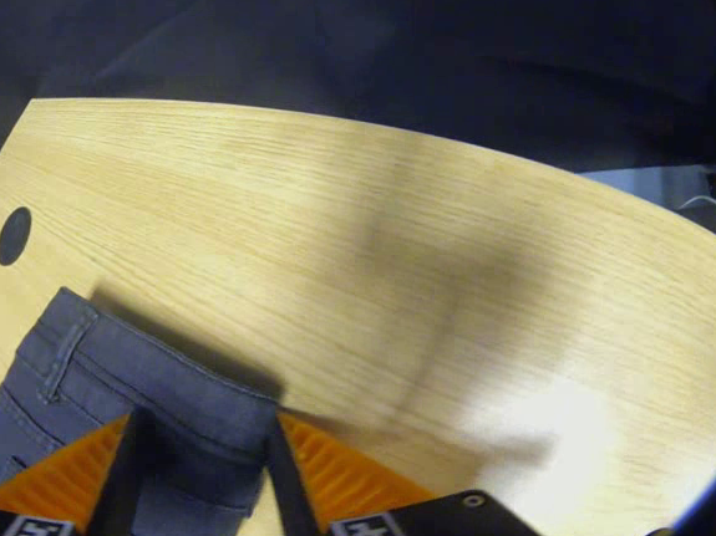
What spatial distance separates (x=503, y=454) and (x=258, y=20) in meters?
0.526

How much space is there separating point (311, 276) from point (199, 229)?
0.063 m

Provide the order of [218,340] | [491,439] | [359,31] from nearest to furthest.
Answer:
[491,439] < [218,340] < [359,31]

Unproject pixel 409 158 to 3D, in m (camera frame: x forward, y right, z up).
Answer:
(0.150, 0.022, 0.046)

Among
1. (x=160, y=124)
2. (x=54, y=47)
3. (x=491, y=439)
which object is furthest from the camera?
(x=54, y=47)

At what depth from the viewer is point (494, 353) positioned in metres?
0.125

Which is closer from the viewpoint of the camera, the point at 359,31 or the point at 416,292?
the point at 416,292

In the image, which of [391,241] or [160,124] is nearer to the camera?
[391,241]

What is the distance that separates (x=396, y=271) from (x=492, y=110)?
2.154 feet

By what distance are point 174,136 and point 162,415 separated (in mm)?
168

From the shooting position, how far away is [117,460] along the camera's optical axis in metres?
0.086

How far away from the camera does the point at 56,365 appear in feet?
0.435

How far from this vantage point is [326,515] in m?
0.075

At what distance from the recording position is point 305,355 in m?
0.141

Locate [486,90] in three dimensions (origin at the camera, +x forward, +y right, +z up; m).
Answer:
(0.621, 0.257, 0.333)

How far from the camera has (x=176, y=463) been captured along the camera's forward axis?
0.118 meters

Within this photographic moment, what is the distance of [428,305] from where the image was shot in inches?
5.31

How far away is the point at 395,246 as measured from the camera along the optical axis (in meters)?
0.144

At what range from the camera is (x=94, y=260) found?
0.617ft

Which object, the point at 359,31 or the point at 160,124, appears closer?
the point at 160,124

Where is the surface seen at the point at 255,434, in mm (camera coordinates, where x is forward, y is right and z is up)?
(127, -31, -67)

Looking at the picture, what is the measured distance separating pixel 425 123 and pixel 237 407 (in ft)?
2.218

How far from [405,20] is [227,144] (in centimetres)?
45.1
